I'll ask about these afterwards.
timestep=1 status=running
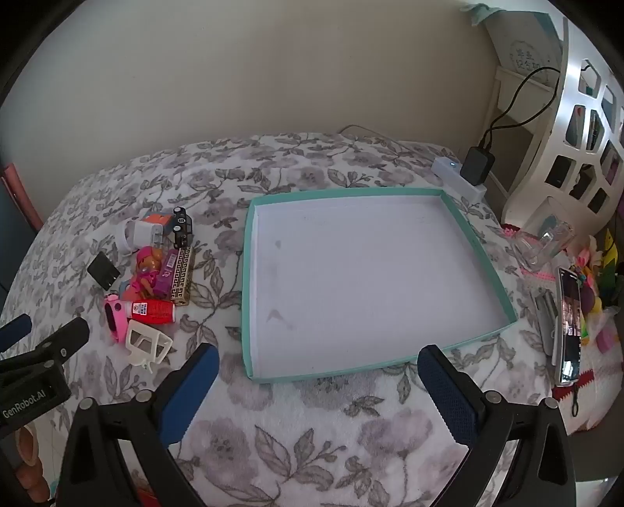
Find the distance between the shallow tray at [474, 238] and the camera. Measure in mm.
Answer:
272 mm.
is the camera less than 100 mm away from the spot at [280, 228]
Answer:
No.
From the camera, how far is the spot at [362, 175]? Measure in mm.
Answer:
387 mm.
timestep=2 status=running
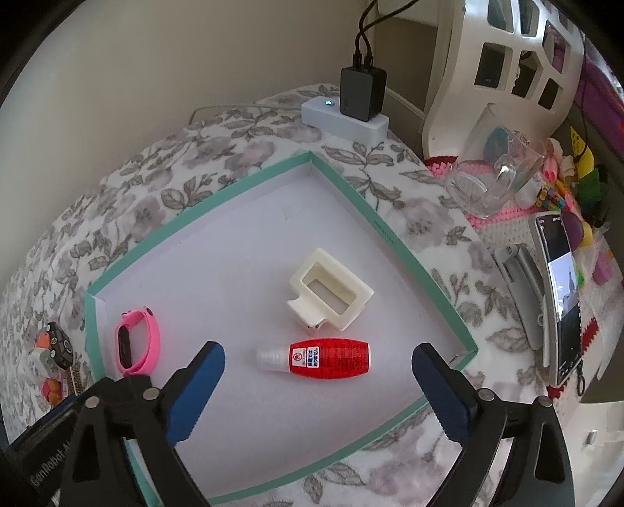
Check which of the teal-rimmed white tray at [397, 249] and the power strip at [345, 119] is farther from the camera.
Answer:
The power strip.
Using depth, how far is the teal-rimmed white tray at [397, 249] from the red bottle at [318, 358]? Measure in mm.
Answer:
100 mm.
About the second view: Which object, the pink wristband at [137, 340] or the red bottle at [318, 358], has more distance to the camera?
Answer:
The pink wristband.
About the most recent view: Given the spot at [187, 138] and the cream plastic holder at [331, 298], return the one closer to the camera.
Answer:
The cream plastic holder at [331, 298].
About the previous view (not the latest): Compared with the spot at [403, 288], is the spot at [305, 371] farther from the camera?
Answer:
No.
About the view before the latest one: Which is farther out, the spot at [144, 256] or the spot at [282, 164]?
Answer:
The spot at [282, 164].
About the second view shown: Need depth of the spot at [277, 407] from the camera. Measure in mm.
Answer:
153 mm.
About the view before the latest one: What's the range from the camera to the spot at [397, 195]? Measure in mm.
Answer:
329 mm.
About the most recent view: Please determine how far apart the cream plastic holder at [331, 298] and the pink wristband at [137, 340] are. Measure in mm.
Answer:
187 mm.
